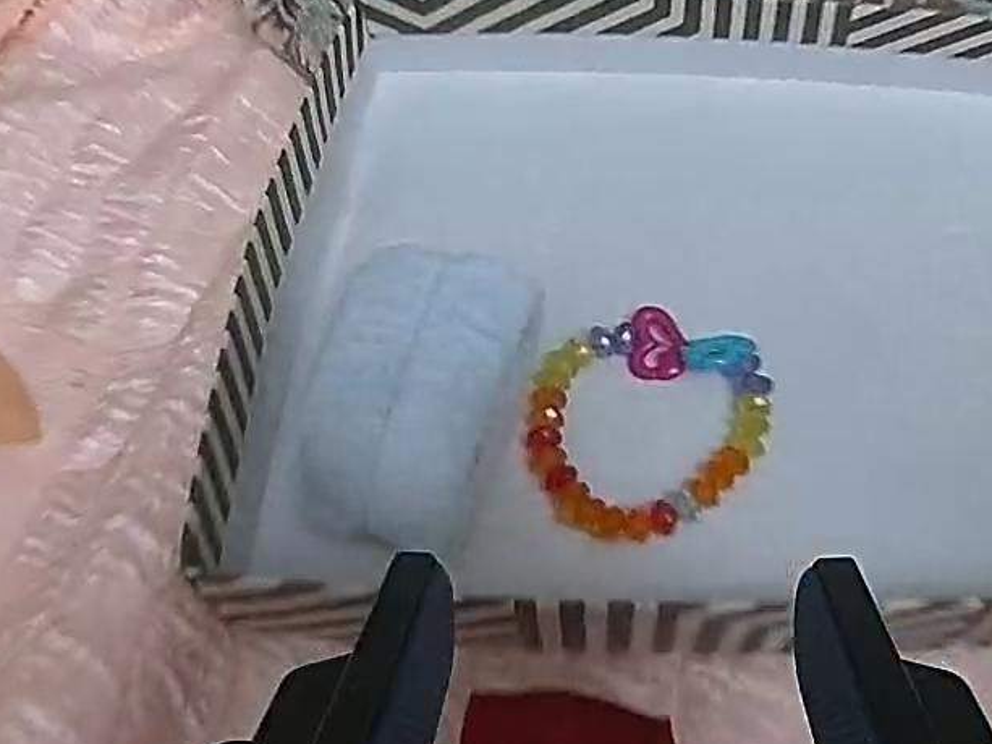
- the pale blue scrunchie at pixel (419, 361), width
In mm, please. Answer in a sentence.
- The real-world width of the pale blue scrunchie at pixel (419, 361) is close to 48 mm.
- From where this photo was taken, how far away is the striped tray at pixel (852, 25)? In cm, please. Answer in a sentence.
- In camera coordinates, the striped tray at pixel (852, 25) has a depth of 34.7 cm.
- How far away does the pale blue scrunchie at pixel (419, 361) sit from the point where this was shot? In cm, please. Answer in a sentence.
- Looking through the camera, the pale blue scrunchie at pixel (419, 361) is about 23.9 cm away.
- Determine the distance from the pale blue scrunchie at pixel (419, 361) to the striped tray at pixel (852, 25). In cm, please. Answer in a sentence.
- A string stretched from the pale blue scrunchie at pixel (419, 361) to the striped tray at pixel (852, 25) would measure 21.1 cm.
